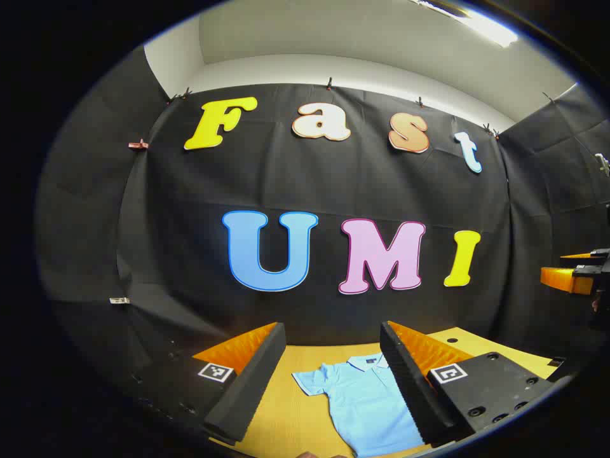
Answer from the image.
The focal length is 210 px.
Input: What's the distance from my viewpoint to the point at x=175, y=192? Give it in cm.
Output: 72.3
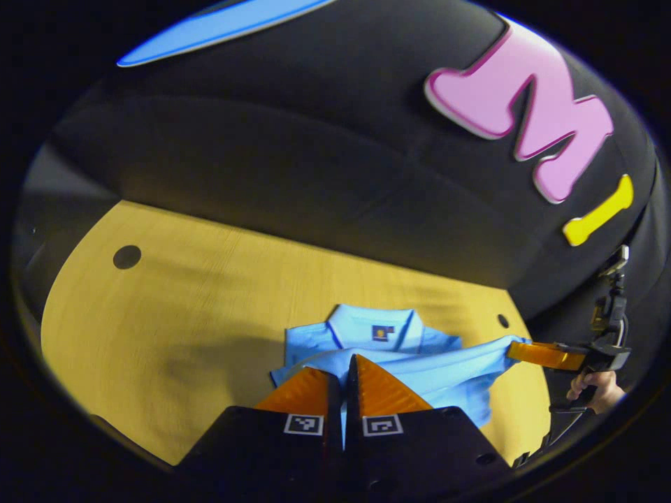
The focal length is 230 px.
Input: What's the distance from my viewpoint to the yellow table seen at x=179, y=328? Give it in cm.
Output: 22.8
